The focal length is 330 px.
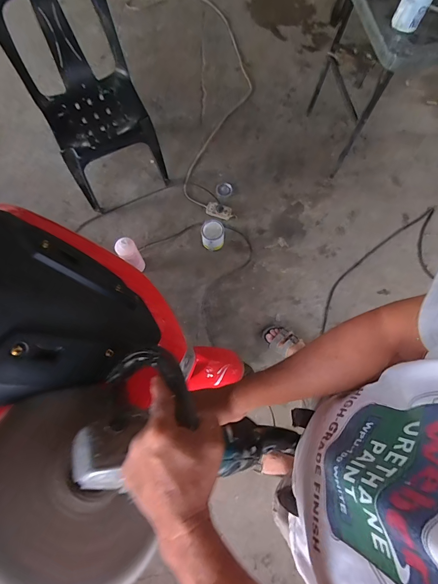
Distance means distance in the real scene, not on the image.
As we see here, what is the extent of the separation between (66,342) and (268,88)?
72.62 inches

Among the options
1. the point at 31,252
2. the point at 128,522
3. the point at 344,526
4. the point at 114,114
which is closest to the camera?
the point at 344,526

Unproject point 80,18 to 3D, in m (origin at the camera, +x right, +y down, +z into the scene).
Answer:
(-0.767, -1.511, 1.826)

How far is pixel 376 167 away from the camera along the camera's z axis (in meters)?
1.608

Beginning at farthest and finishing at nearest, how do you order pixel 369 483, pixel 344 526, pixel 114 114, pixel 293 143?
pixel 293 143, pixel 114 114, pixel 344 526, pixel 369 483

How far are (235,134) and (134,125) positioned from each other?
0.588m

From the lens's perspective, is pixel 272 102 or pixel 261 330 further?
pixel 272 102

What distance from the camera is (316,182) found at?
1.621 meters

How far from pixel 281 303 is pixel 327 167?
0.722 meters

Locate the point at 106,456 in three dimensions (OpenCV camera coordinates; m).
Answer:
(-0.130, 0.190, 0.381)

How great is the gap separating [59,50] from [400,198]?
1588mm

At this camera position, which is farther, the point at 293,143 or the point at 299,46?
the point at 299,46

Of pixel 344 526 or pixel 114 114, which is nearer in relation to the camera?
pixel 344 526

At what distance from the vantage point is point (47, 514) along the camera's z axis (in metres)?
0.371

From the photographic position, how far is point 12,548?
341 millimetres

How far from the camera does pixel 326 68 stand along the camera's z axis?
1.449 m

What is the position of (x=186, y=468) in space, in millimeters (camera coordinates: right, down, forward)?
(-31, 173, 322)

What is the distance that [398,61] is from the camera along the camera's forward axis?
0.953 meters

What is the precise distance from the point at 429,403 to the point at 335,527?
6.06 inches

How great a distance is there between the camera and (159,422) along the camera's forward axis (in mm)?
339

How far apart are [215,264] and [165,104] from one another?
35.27 inches

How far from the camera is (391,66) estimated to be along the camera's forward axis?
0.984 meters

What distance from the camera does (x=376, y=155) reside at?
5.288 feet
